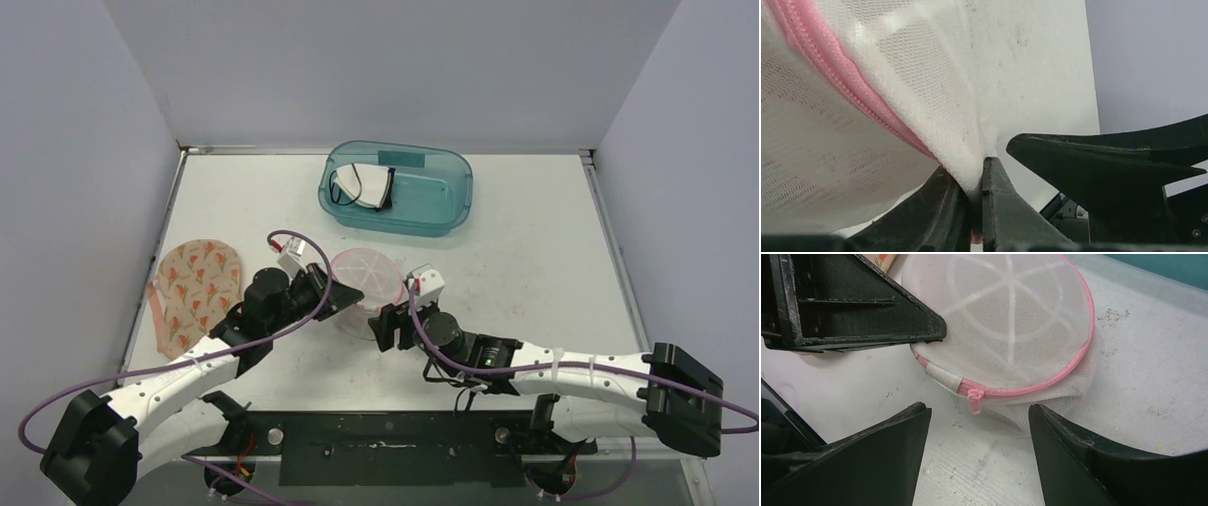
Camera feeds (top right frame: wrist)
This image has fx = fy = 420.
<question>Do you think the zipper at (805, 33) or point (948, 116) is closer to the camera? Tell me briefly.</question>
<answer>Going with the zipper at (805, 33).</answer>
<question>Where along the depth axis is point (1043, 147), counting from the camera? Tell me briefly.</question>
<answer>About 21.9cm from the camera.</answer>
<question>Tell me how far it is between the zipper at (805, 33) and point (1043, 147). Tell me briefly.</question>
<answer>Straight line: 14.0cm.</answer>
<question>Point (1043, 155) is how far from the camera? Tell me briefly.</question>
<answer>It's 22.2cm away.</answer>
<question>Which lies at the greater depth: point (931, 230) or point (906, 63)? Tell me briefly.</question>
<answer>Looks like point (906, 63).</answer>
